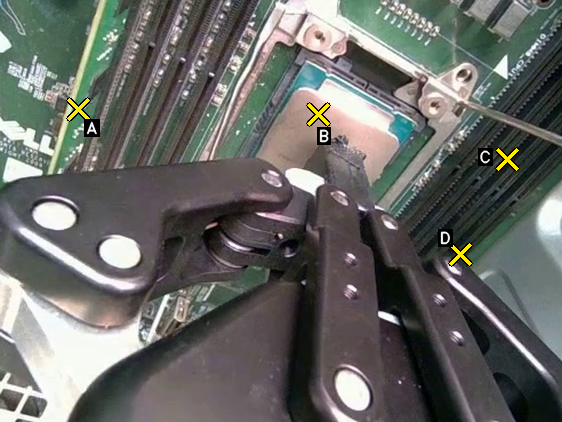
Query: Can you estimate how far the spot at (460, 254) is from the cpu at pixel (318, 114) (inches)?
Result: approx 3.7 in
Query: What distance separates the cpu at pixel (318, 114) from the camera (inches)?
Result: I'd estimate 6.0 in.
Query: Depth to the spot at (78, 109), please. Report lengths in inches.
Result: I'd say 5.2 in.
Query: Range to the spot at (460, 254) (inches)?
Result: Somewhere near 7.7 in.
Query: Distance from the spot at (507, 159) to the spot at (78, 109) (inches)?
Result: My estimate is 5.9 in.
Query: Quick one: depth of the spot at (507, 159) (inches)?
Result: Somewhere near 6.6 in.
